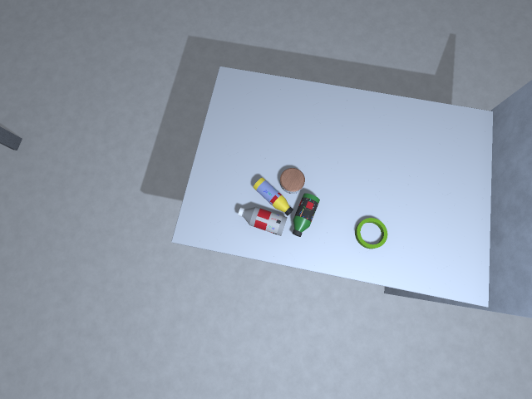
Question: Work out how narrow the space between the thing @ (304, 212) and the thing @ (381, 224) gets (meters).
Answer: about 0.15 m

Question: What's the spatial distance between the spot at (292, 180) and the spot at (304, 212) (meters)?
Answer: about 0.12 m

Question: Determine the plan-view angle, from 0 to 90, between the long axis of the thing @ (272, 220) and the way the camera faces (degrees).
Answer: about 67°

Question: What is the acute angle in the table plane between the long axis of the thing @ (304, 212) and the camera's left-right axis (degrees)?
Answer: about 67°

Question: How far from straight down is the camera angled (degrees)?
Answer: about 14°

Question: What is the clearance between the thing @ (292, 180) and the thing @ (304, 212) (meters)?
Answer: about 0.02 m

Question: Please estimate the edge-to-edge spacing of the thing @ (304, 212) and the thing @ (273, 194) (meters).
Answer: about 0.01 m

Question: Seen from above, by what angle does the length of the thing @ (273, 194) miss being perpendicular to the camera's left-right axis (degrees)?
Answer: about 42°

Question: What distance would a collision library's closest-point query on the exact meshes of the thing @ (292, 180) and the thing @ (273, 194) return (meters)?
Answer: about 0.02 m

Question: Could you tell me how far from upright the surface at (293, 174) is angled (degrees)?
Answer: about 90°

